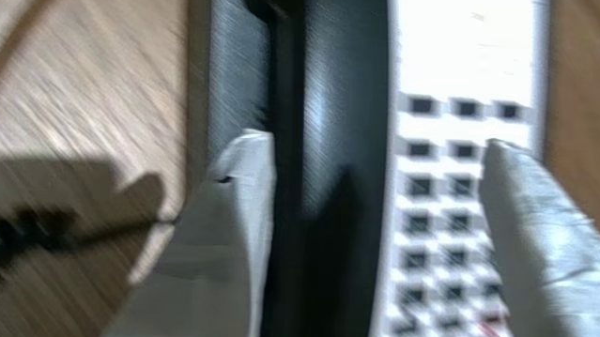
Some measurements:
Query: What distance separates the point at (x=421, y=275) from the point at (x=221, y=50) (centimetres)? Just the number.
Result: 12.2
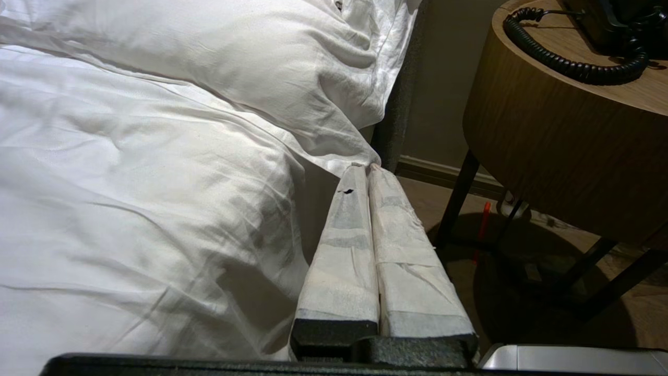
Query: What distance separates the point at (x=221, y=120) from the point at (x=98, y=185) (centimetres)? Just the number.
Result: 11.6
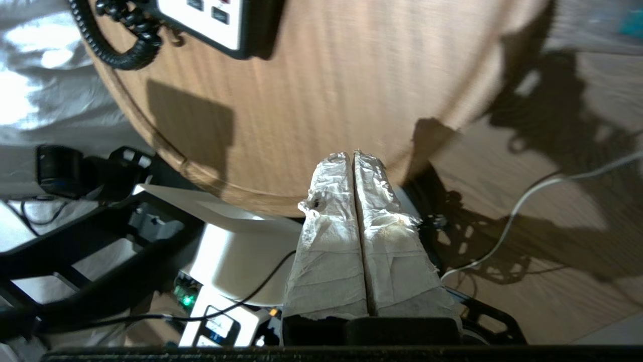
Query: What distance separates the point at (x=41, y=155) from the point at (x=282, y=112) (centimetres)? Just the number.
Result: 45.3
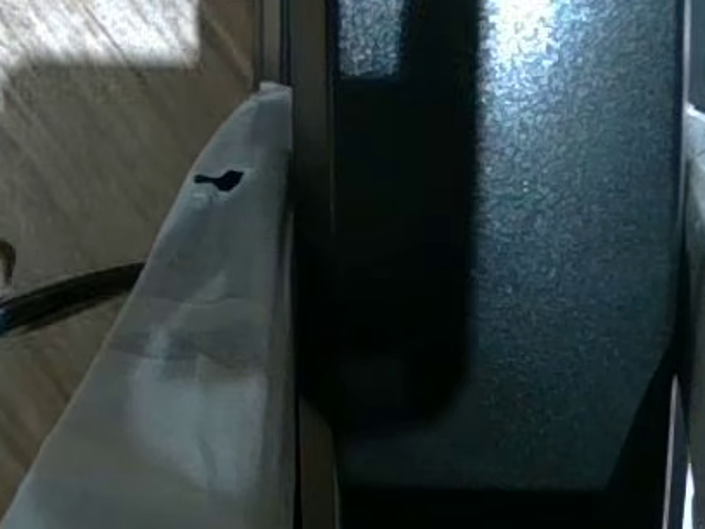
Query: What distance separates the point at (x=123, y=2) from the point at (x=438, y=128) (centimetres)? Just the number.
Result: 10.0
